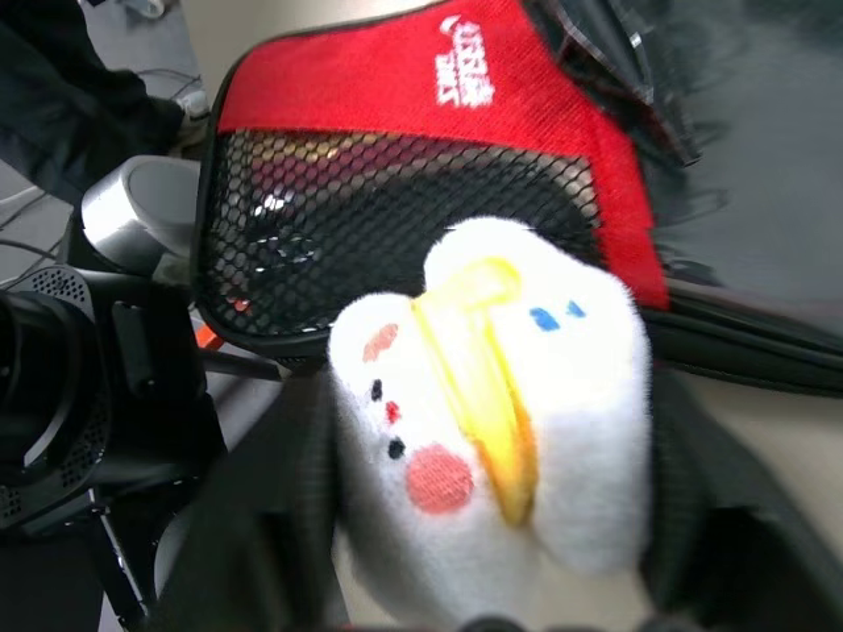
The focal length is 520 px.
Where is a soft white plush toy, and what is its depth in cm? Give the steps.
Pixel: (493, 428)
Opposite edges: (340, 433), (648, 406)
Size in pixels = √((648 − 340)² + (433 − 406)²) = 309 px
Actual size ≈ 4.5 cm
Distance from the camera = focal length × actual size ÷ size in pixels = 520 × 4.5 ÷ 309 = 7.6 cm
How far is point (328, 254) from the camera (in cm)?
12.8
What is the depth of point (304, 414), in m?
0.079
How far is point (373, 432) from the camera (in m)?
0.077
